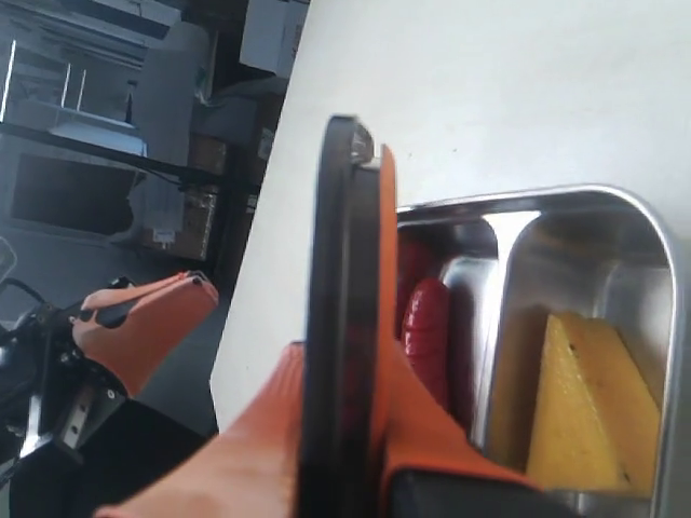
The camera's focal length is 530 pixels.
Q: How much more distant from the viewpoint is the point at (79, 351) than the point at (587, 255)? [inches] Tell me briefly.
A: Around 2.8 inches, I think.
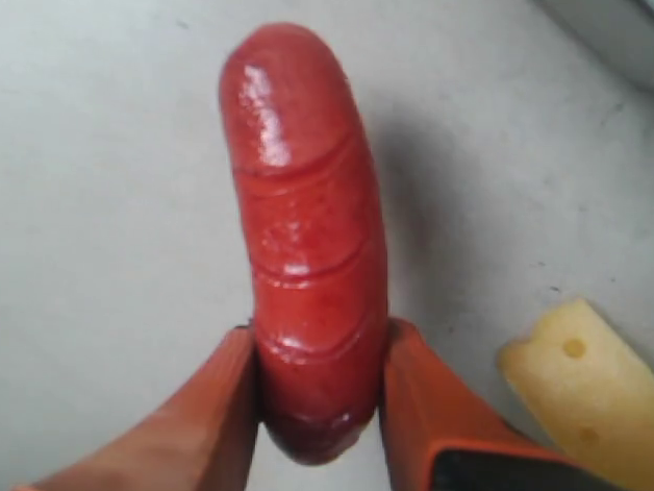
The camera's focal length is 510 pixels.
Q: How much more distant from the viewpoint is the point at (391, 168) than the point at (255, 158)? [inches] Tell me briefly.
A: Around 2.5 inches, I think.
